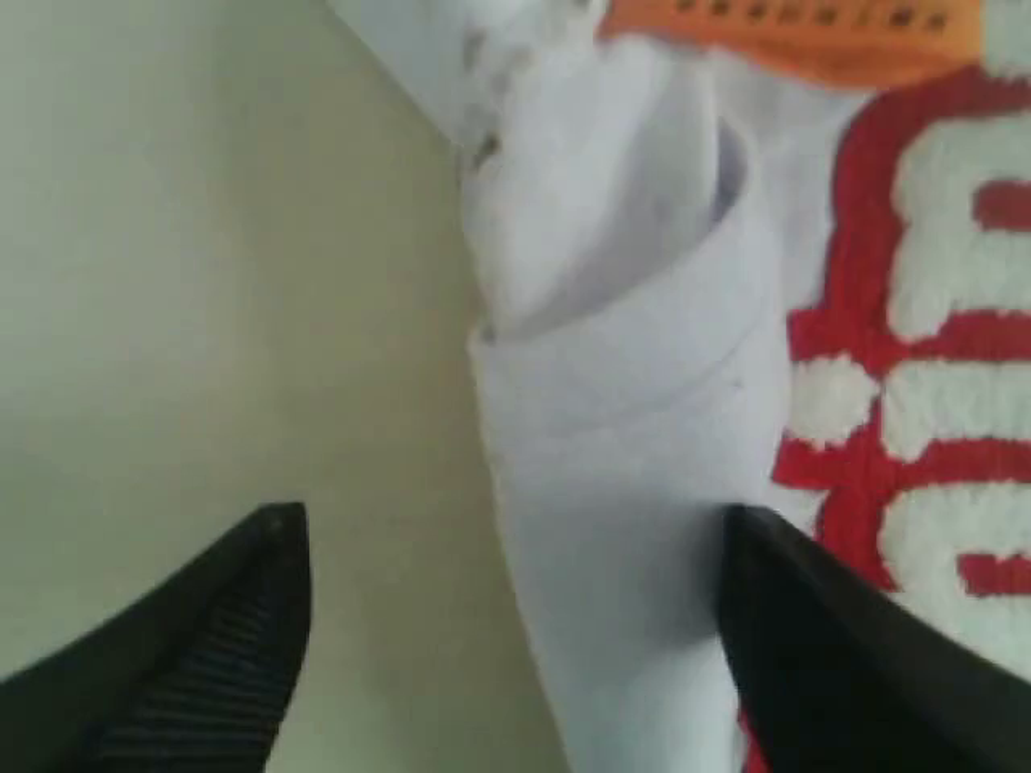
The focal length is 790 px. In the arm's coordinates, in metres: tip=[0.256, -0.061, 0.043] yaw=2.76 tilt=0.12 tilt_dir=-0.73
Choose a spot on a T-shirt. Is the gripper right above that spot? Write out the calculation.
T-shirt: at (630, 419)
Where the gripper would land: (524, 553)
Error right in the image ≈ 0.016 m
Error up in the image ≈ 0.022 m
Image right, in the arm's axes = (cos(yaw), sin(yaw)) = (cos(2.76), sin(2.76)) = (-0.928, 0.372)
Image up, in the arm's axes = (-sin(yaw), cos(yaw)) = (-0.372, -0.928)
Move = error right × image right + error up × image up = 0.016 × (-0.928, 0.372) + 0.022 × (-0.372, -0.928) = (-0.023, -0.014) m
Target = tip + move = (0.256, -0.061) + (-0.023, -0.014) = (0.233, -0.075) m
Length of the move = √((-0.023)² + (-0.014)²) = 0.027 m
Lined up (within 0.02 m)? 0.027 ≥ 0.02, so no
